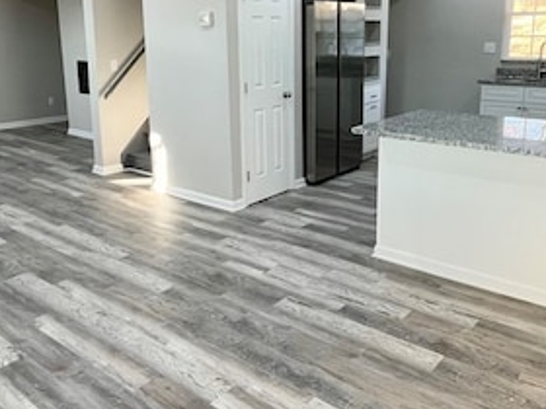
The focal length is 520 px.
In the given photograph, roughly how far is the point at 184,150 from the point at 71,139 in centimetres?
343

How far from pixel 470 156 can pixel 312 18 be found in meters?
2.39

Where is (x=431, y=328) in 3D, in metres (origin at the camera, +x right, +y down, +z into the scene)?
(0.82, 0.61, 2.79)

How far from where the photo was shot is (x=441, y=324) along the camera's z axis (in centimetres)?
282

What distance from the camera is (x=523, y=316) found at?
9.45 feet

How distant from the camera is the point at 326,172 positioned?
532cm

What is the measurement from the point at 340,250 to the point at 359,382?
4.52 ft

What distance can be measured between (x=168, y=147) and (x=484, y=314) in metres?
3.20

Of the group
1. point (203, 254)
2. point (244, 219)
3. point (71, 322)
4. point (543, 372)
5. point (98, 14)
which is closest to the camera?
point (543, 372)

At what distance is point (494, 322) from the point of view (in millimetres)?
2830

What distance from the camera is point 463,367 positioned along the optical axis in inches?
98.7

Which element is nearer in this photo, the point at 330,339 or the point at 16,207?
the point at 330,339

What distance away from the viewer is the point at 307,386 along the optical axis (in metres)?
2.42

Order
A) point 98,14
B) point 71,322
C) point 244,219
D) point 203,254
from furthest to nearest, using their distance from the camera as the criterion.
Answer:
point 98,14
point 244,219
point 203,254
point 71,322

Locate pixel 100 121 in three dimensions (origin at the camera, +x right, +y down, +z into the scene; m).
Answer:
(-1.89, -0.94, 5.61)

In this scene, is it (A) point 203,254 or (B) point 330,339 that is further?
(A) point 203,254

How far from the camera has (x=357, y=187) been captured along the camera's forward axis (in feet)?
16.8

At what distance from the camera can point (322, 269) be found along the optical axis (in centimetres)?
345

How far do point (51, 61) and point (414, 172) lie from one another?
7239mm

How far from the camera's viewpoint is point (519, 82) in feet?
19.4

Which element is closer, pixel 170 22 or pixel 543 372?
pixel 543 372

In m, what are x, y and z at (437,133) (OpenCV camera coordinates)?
(0.97, -0.44, 3.04)

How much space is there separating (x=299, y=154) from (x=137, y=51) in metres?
2.21
